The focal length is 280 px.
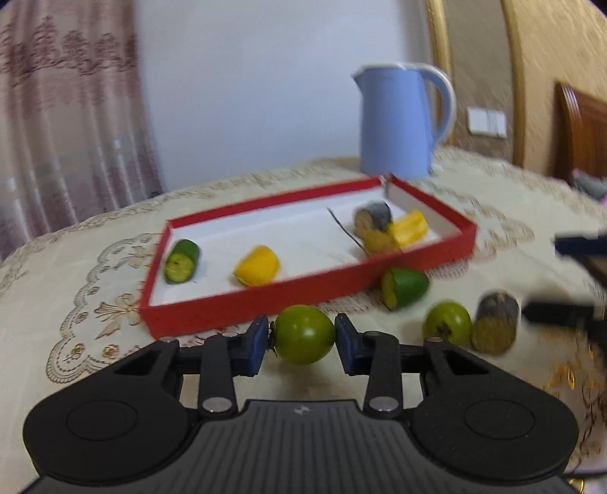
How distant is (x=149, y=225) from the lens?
419mm

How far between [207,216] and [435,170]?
1.551 feet

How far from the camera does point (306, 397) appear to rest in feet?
0.49

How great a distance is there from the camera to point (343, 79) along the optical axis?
0.96 meters

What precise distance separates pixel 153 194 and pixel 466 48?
1.49 metres

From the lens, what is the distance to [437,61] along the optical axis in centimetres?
74.2

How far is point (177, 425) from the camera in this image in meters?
0.05

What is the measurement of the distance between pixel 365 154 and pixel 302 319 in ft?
1.58

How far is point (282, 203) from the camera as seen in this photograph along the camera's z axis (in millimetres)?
369

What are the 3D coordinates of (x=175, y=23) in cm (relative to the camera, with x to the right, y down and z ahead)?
(-55.6, -100.6, 84.8)

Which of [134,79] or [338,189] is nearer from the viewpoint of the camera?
[338,189]

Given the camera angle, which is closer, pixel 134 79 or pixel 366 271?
pixel 366 271

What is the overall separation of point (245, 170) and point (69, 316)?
1.05 metres

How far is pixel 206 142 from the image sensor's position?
1.13 meters

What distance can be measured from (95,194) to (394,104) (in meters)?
1.02

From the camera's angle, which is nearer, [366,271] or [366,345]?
[366,345]

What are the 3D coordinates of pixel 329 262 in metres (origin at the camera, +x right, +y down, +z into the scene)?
(0.027, 0.009, 0.274)

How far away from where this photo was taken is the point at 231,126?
109.6cm

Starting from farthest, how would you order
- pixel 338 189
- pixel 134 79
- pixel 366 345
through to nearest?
1. pixel 134 79
2. pixel 338 189
3. pixel 366 345

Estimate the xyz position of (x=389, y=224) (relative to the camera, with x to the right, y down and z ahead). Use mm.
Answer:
(95, -30, 295)

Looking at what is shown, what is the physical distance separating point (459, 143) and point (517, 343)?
0.97 m

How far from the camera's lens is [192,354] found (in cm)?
9.1

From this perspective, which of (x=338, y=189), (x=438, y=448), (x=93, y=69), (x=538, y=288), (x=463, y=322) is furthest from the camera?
(x=93, y=69)
